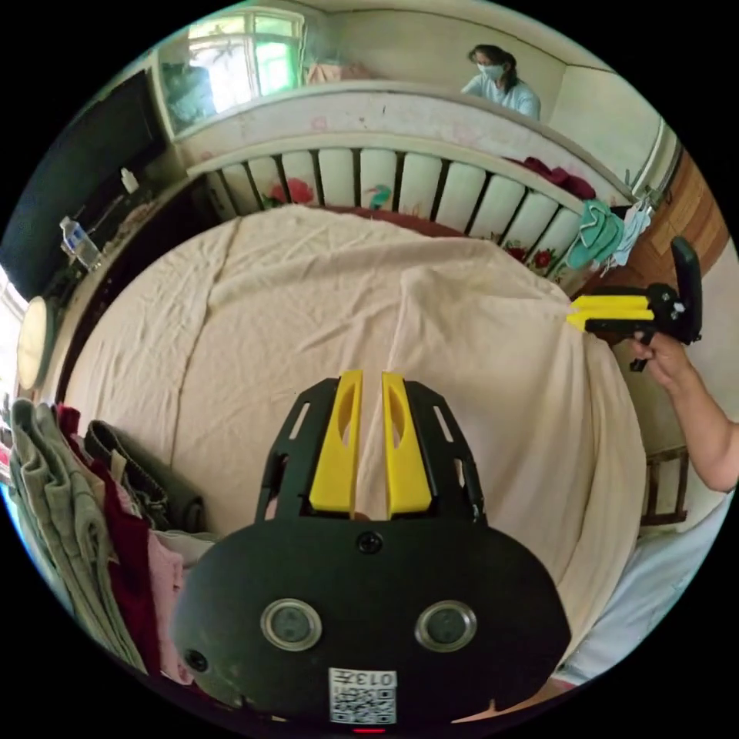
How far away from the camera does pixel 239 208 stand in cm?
66.3

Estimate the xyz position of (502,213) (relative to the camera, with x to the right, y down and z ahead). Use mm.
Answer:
(436, -536, 526)

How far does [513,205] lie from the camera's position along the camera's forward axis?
1.588 feet

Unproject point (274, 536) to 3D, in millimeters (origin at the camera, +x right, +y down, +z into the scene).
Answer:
(-26, 44, 45)

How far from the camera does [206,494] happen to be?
0.197 m

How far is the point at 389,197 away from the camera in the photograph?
1.946 ft

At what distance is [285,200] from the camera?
0.638m

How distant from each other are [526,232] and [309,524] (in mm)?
924

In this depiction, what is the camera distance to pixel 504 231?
58.3 cm

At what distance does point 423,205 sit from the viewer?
0.596 m

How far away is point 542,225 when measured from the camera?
19.49 inches

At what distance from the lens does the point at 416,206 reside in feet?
1.984

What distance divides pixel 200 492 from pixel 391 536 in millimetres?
290

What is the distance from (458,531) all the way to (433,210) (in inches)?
33.25

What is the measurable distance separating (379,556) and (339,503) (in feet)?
0.072

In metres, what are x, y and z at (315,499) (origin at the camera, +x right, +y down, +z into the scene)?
(-0.018, 0.040, 0.061)

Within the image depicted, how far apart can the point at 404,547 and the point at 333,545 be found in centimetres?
1.8
